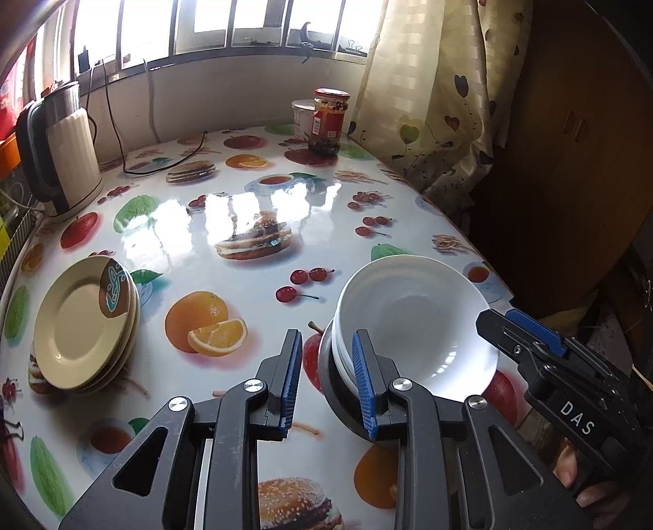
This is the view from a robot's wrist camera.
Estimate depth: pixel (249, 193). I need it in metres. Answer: 0.344 metres
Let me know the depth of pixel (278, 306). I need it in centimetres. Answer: 23.3 centimetres
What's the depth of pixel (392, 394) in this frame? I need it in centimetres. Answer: 7.4 centimetres
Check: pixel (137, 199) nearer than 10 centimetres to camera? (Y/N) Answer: N
